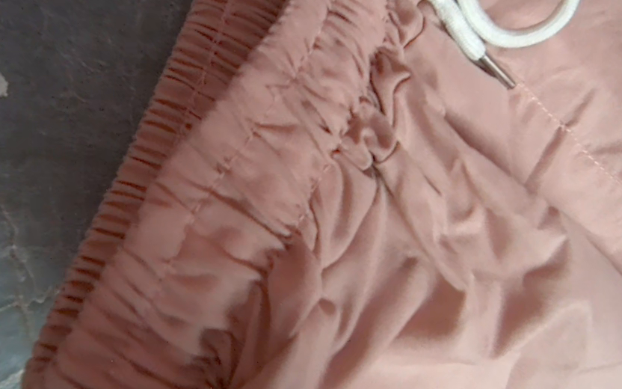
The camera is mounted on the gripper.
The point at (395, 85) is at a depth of 0.162 metres.
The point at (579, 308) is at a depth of 0.179 metres.
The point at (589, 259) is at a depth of 0.187 metres.
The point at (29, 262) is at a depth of 0.134 metres.
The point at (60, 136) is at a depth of 0.137 metres.
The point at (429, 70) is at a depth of 0.168 metres.
